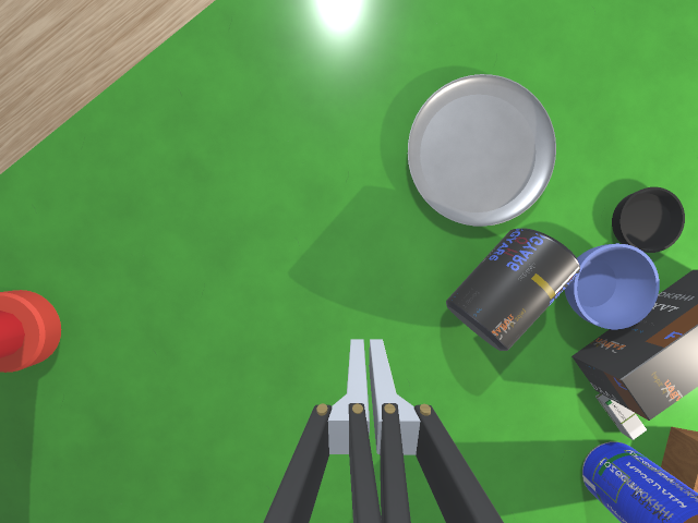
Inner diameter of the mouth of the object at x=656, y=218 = 69 mm
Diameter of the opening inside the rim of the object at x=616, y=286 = 86 mm
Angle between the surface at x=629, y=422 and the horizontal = 1°
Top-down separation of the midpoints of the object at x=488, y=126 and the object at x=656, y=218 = 210 mm
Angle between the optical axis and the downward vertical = 3°
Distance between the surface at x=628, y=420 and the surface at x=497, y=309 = 244 mm
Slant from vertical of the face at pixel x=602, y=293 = 90°
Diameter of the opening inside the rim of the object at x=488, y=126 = 164 mm
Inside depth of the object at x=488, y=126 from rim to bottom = 9 mm
